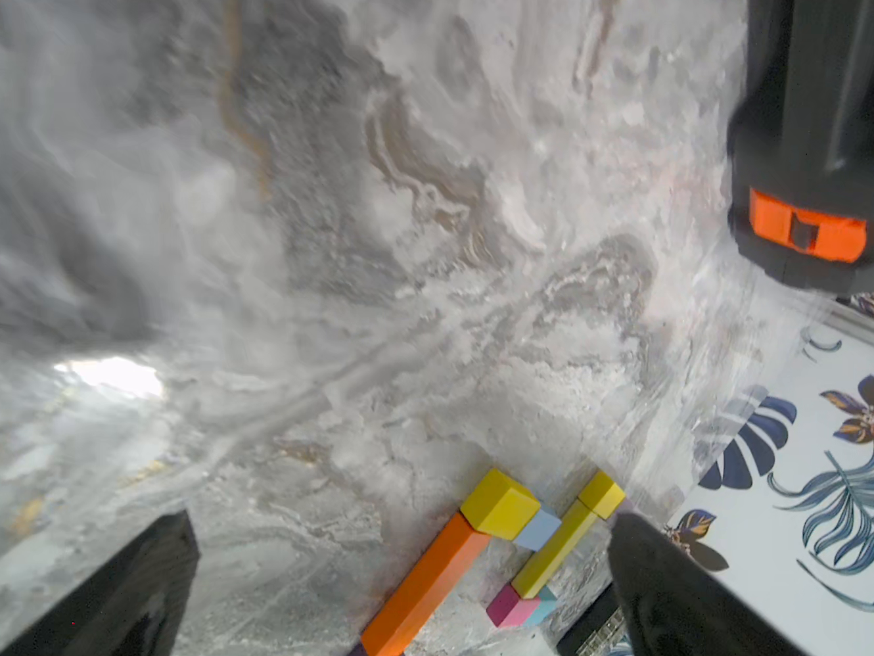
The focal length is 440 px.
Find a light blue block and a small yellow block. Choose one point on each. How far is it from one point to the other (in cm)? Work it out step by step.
Light blue block: at (536, 533), depth ≈ 30.6 cm
Small yellow block: at (501, 505), depth ≈ 24.9 cm
Difference in the image plane ≈ 5.7 cm
Depth difference = 30.6 - 24.9 = 5.7 cm
Straight-line distance = sqrt(difference in the image plane^2 + depth difference^2) = sqrt(5.7^2 + 5.7^2) = 8.1 cm
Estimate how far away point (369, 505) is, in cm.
19.9
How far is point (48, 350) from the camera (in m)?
0.10
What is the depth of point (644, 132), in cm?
19.1
